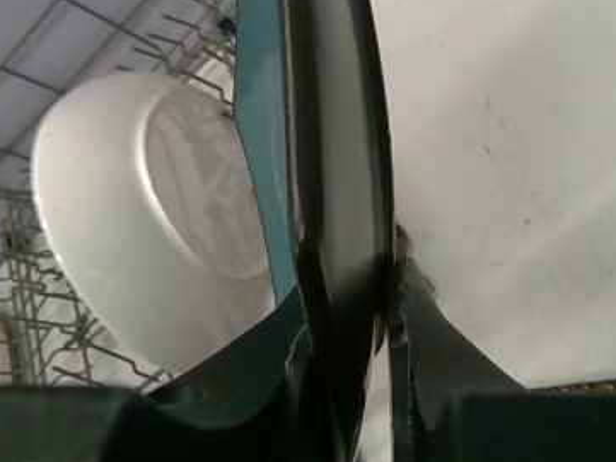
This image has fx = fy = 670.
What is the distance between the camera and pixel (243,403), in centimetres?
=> about 6.9 cm
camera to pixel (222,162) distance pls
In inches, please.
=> about 18.0 in
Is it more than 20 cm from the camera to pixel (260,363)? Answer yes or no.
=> no
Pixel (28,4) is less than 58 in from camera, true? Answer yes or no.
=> yes
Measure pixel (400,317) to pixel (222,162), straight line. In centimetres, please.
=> about 36.6 cm
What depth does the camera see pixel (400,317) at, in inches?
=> about 4.1 in
